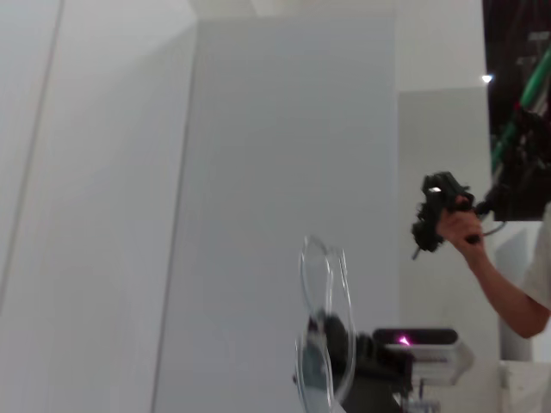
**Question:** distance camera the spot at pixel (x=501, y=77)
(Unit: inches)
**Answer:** 202.0 inches from the camera.

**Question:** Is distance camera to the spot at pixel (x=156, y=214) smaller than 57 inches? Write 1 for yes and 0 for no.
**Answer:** 1

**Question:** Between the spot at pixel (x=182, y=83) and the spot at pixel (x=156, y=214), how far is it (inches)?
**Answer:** Estimated: 11.0 inches.

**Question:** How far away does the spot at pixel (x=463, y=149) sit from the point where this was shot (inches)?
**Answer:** 84.0 inches or so.

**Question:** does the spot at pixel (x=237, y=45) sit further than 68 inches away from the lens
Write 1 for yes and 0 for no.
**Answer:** 0

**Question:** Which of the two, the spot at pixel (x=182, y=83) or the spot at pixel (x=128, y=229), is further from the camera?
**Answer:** I think the spot at pixel (x=182, y=83).

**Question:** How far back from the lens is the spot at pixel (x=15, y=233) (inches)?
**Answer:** Looks like 22.5 inches.

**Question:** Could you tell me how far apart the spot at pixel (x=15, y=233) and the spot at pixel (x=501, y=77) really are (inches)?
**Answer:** I get 211.5 inches.

